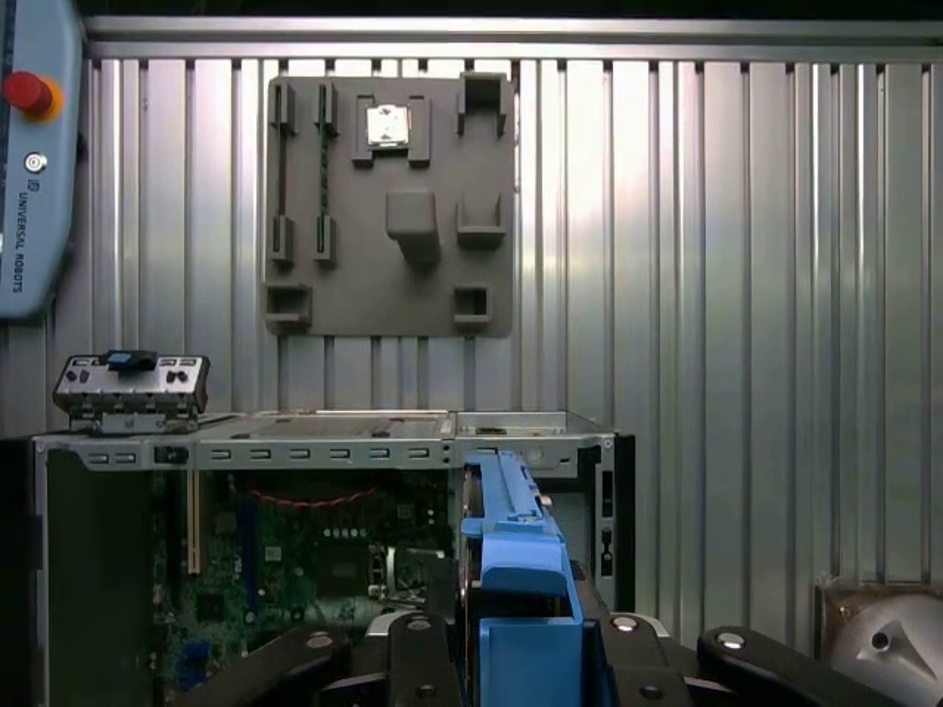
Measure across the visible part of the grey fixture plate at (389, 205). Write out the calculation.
True size ≈ 21.3 cm
Edge pixels: (388, 78), (388, 335)
Size in the image = 335 - 78 = 257 px
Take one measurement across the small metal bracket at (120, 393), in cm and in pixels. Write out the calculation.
True size ≈ 9.1 cm
Edge pixels: (53, 393), (205, 393)
Size in the image = 205 - 53 = 152 px
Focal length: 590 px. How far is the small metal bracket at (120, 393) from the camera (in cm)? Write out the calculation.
Distance from the camera = focal length · true size / size in the image = 590 · 9.1 / 152 = 35.3 cm
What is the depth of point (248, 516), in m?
0.472
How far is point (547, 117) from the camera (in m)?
0.497
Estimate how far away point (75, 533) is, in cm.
36.1
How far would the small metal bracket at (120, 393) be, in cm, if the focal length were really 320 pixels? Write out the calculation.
Distance from the camera = focal length · true size / size in the image = 320 · 9.1 / 152 = 19.2 cm
